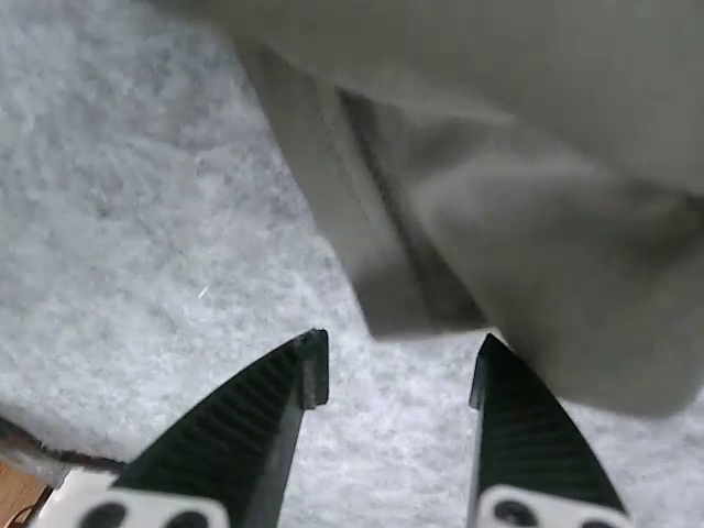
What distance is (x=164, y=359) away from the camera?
0.550ft

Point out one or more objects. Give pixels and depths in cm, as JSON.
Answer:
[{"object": "dark green shirt", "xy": [484, 187], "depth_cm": 10.1}]

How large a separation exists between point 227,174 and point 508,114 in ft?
0.20

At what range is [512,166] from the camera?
3.85 inches

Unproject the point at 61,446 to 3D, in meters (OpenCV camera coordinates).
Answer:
(-0.140, 0.084, 0.230)

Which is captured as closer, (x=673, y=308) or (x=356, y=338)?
(x=673, y=308)

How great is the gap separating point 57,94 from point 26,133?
0.054ft

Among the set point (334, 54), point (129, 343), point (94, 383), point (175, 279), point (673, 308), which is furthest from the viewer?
point (94, 383)

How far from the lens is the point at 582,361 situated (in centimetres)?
12.0

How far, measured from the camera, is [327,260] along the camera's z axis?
0.413 feet

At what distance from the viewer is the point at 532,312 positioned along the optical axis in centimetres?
11.7

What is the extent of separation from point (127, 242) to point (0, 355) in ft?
0.32

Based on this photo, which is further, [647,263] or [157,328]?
[157,328]

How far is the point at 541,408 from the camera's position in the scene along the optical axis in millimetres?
100

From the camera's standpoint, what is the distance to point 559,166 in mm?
97

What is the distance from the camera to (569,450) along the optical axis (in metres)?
0.09

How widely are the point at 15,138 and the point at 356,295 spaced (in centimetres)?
9.0

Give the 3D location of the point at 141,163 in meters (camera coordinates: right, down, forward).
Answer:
(-0.052, -0.024, 0.116)
